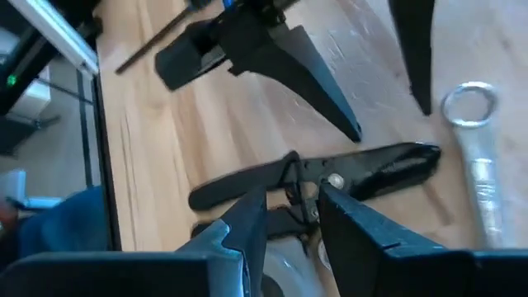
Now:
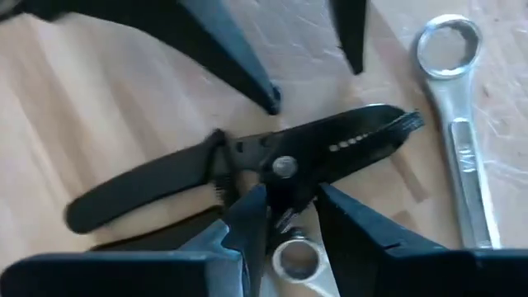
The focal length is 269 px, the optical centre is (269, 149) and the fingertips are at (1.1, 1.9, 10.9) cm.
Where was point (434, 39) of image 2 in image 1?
[461, 98]
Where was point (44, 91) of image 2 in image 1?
[189, 118]
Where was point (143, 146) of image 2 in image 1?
[242, 158]
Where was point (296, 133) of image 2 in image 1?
[347, 158]
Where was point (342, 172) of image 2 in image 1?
[378, 191]
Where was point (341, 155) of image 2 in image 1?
[379, 177]
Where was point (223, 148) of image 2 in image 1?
[296, 164]
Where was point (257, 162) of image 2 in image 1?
[318, 176]
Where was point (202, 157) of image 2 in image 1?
[281, 168]
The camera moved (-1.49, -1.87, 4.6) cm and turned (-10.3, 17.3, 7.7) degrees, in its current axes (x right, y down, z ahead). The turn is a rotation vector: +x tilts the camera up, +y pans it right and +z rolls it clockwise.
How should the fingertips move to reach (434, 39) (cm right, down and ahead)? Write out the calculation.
In image 1: (461, 98)
Lens distortion: small
Corrected for the turn = (461, 98) rotated by (10.3, -17.3, -7.7) degrees = (354, 39)
Parallax in x = 354 - 434 = -80 px
Pixels from centre = 354 - 269 = 85 px
Depth = (focal length · move right - pixels from centre · move ahead) / parallax = (269 · (-1.49) - 85 · 4.6) / (-80) = (-400.81 - 391) / (-80) = -791.81 / (-80) = 9.9 cm
Right of the camera = (x - centre x) · depth / focal length = (434 - 269) · 9.9 / 269 = 6.1 cm
Down from the camera = (y - centre y) · depth / focal length = (39 - 149) · 9.9 / 269 = -4.0 cm
From the fingertips = (right, down, depth) - fingertips = (6.1, -4.0, 9.9) - (1.1, 1.9, 10.9) = (5.0, -5.9, -1.0) cm
Between the fingers? no
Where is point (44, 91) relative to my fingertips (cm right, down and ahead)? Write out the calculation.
In image 1: (189, 118)
Lens distortion: small, but there's too little parallax to triangulate reliably
Estimated depth ≈ 14.6 cm
Right of the camera ≈ -12.4 cm
Down from the camera ≈ -3.2 cm
From the fingertips = (right, down, depth) - fingertips = (-12.4, -3.2, 14.6) - (1.1, 1.9, 10.9) = (-13.5, -5.1, 3.7) cm
Between the fingers? no
